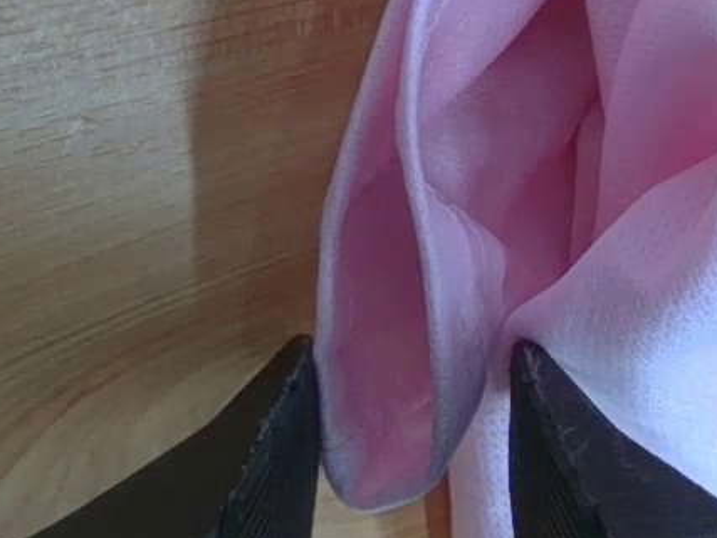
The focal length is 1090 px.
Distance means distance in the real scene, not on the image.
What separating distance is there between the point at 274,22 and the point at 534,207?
47 mm

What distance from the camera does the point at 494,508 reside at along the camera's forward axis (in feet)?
0.541

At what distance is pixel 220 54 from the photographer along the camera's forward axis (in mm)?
140

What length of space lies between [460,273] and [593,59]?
4.0 centimetres

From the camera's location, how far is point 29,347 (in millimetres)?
135

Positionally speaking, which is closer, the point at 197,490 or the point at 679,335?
the point at 197,490

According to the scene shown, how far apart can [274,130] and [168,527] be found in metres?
0.073

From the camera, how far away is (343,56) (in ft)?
0.494

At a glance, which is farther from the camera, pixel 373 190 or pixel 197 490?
pixel 373 190

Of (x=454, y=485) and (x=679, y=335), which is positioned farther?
(x=454, y=485)

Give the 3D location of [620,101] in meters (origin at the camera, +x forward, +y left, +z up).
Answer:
(0.137, -0.033, 0.021)

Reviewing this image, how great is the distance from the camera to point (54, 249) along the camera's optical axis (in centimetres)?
13.4

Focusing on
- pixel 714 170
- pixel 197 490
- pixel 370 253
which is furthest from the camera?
pixel 370 253

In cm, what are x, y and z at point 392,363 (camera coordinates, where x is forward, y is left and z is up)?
(15.4, -0.5, -1.3)

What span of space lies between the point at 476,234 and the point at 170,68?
0.045 meters

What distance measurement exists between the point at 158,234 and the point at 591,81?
6.6cm

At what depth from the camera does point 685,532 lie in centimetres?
8.4

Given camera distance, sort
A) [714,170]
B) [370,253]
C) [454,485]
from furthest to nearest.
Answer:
[454,485] → [370,253] → [714,170]

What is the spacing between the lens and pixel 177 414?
15.0 cm

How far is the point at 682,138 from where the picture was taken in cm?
13.1

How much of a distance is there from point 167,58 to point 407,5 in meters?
0.031

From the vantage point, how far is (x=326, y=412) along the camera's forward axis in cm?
14.7

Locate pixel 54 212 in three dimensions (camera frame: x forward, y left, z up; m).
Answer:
(0.133, 0.036, 0.007)
